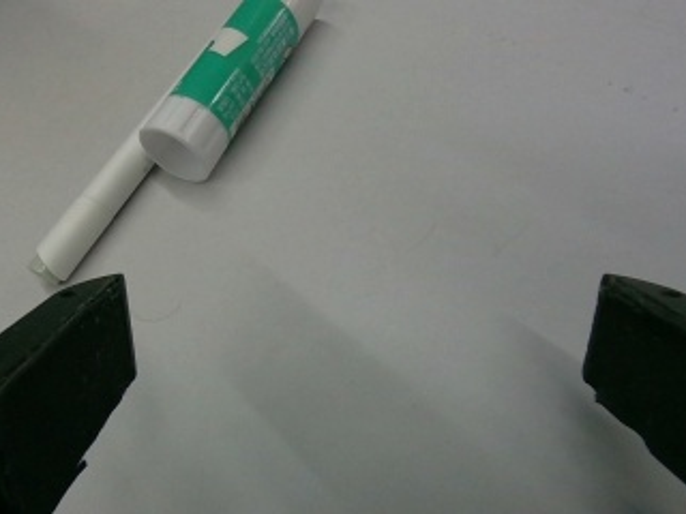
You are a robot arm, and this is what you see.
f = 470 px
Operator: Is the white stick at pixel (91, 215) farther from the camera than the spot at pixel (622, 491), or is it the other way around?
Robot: the white stick at pixel (91, 215)
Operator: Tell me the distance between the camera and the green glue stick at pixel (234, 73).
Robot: 153 millimetres
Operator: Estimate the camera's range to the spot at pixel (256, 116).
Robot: 172 millimetres
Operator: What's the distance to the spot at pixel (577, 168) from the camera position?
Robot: 141 millimetres
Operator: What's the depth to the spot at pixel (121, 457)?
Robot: 112 millimetres
